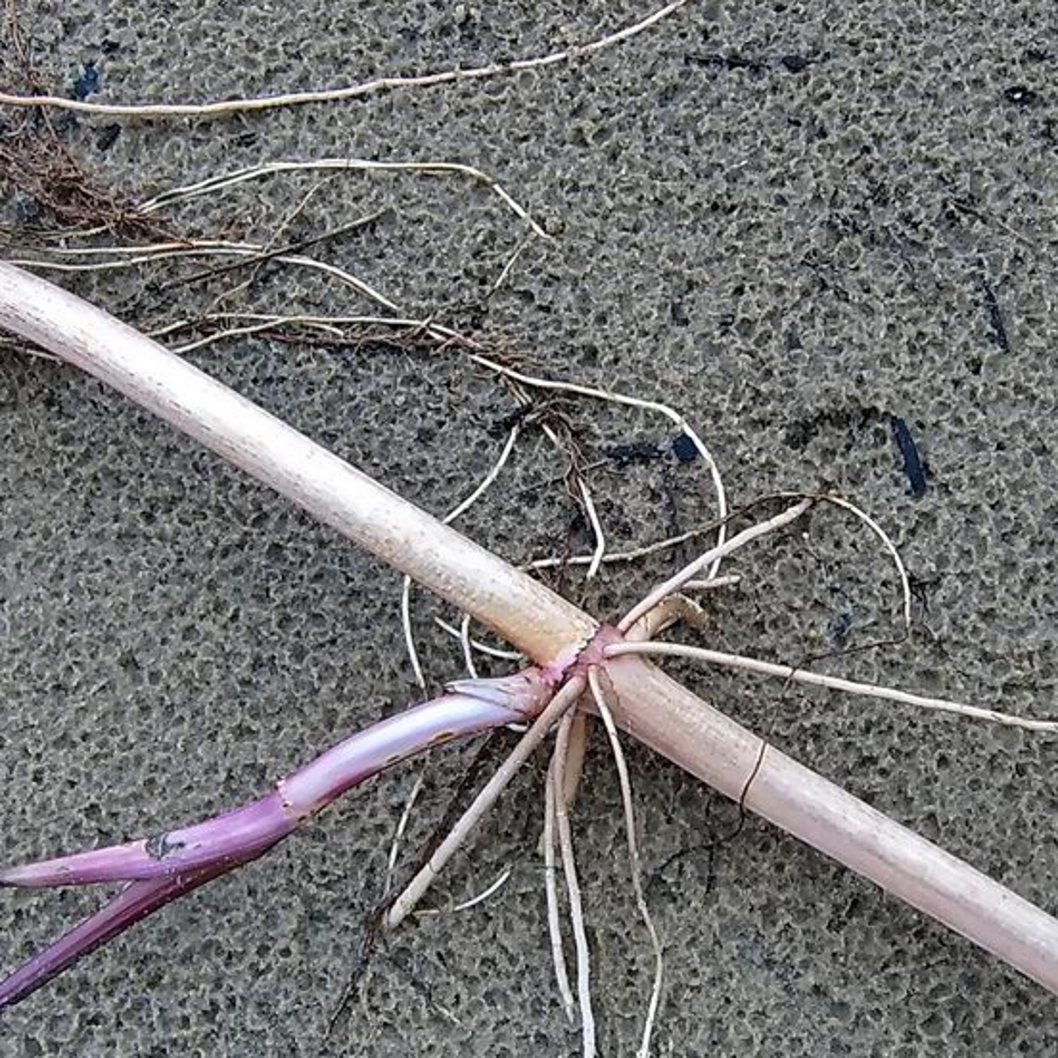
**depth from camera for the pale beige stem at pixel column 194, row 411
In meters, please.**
Its depth is about 0.283 m.

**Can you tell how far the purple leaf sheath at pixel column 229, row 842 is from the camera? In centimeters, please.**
27.2 cm from the camera.

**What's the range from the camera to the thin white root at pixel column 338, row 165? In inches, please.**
Somewhere near 11.9 in.

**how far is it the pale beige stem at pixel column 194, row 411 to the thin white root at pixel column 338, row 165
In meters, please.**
Best guess: 0.044 m.

